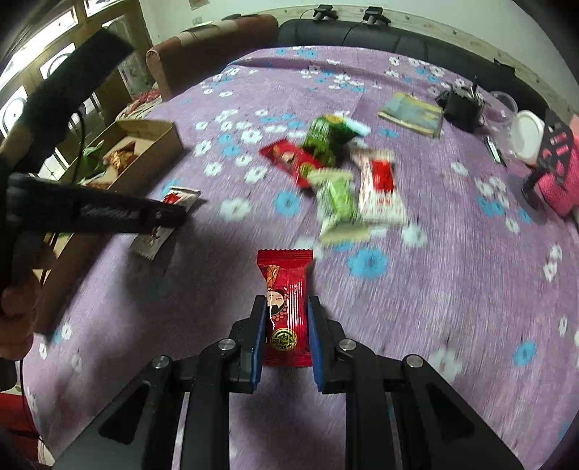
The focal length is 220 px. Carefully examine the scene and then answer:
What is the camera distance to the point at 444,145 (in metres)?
0.194

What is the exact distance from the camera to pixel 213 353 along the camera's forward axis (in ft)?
0.234

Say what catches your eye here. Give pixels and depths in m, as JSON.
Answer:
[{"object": "red packet", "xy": [286, 307], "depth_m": 0.110}]

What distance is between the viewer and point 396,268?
13.3 centimetres

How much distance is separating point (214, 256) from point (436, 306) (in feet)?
0.509

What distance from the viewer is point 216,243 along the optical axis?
0.521 feet

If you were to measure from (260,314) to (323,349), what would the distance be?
0.035m

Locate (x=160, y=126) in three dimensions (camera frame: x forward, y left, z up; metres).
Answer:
(0.219, 0.158, 0.147)

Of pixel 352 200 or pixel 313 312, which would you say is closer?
pixel 313 312

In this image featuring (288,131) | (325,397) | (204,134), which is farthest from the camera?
(204,134)

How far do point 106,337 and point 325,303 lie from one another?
17.5 centimetres

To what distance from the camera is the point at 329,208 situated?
14.7cm

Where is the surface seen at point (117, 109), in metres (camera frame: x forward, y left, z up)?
(1.866, 2.212, 1.766)

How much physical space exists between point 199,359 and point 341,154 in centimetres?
19.0

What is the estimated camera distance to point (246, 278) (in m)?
0.142

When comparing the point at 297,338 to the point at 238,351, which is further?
the point at 297,338

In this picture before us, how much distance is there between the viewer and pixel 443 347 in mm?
101

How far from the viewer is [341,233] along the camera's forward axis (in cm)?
14.9
